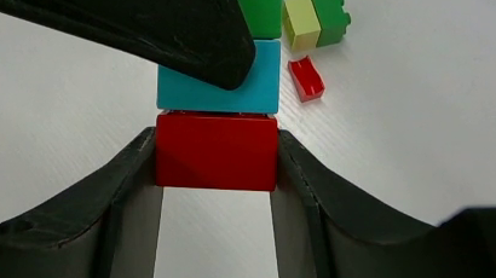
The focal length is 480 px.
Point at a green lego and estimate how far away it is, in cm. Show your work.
Location: (328, 1)
Edge pixels: (318, 18), (349, 14)
Size in pixels = sqrt((349 - 318)**2 + (18 - 14)**2) = 31 px
Actual size ~ 2.3 cm
Depth = focal length * actual size / size in pixels = 480 * 2.3 / 31 = 35.6 cm
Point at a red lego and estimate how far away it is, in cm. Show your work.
Location: (207, 151)
Edge pixels: (157, 149), (276, 153)
Size in pixels = sqrt((276 - 157)**2 + (153 - 149)**2) = 119 px
Actual size ~ 3.1 cm
Depth = focal length * actual size / size in pixels = 480 * 3.1 / 119 = 12.5 cm
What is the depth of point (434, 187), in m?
0.322
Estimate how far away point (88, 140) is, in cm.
34.7
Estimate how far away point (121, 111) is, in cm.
35.4
